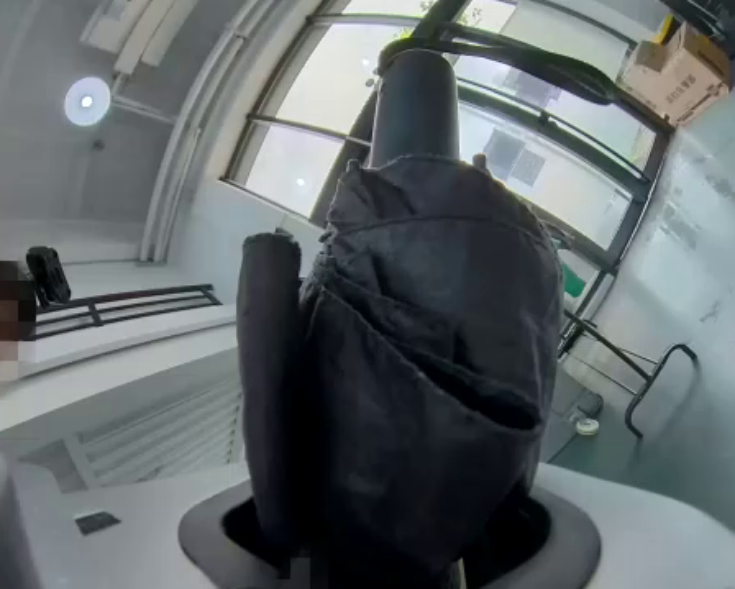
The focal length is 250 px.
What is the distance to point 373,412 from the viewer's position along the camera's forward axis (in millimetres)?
58

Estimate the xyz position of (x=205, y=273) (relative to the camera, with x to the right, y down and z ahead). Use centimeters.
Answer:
(-211.9, -32.6, 299.7)

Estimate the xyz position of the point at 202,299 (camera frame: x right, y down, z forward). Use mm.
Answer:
(-1979, 13, 2715)

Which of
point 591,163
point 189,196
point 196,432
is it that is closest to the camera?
point 591,163

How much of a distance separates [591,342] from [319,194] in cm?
283.0

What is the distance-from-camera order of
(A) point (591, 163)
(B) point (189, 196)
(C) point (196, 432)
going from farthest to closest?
(B) point (189, 196)
(C) point (196, 432)
(A) point (591, 163)

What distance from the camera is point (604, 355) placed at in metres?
1.19

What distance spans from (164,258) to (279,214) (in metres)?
2.18

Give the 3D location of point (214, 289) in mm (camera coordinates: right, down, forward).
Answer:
(-1963, -105, 2945)

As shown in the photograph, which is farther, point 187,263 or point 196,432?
point 187,263

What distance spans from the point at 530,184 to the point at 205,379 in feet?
11.03

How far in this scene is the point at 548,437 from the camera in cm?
113.5

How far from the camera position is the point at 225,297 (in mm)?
2862

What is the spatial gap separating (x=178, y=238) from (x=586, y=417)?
4.86 meters

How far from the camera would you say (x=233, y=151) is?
3072 millimetres

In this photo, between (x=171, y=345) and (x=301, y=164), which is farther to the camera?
(x=301, y=164)

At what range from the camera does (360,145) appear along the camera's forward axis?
2376mm

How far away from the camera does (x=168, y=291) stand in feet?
8.17

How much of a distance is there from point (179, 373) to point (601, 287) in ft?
11.31

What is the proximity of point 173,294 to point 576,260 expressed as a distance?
4.13m

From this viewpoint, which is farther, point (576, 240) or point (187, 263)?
point (187, 263)

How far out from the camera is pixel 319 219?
2.55 metres

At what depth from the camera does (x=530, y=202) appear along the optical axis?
6.071ft
